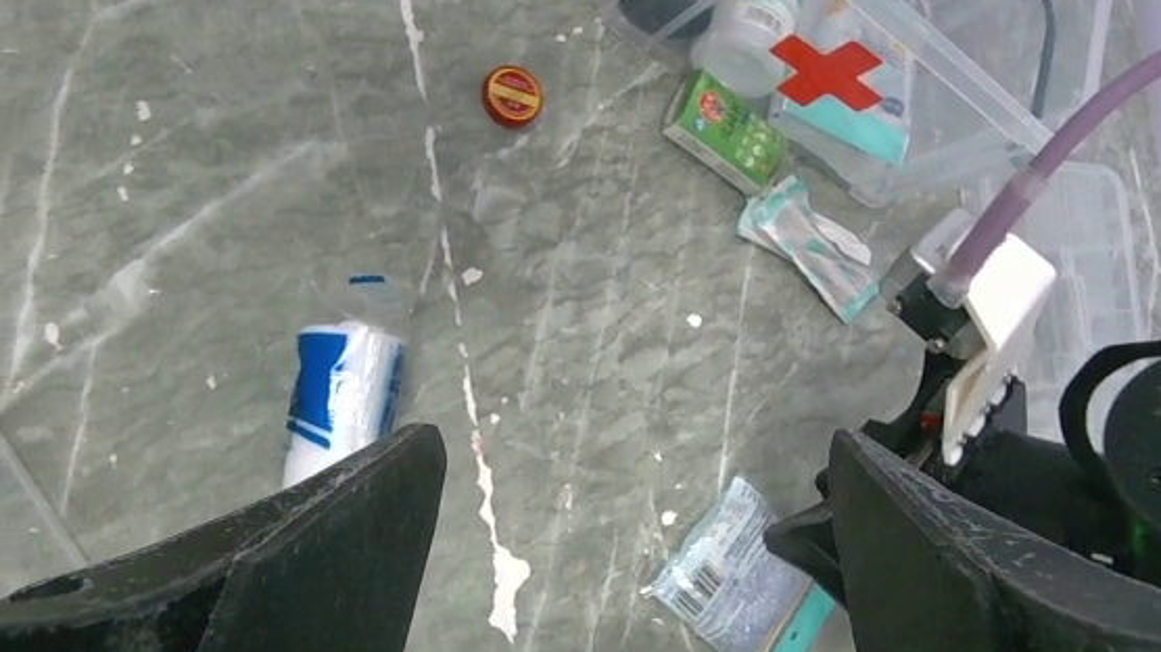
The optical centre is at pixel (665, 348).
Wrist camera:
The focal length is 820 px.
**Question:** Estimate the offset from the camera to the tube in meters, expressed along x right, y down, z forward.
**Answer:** (0.106, -0.047, 0.237)

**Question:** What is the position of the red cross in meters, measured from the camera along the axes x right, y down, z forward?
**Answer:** (0.076, -0.126, 0.374)

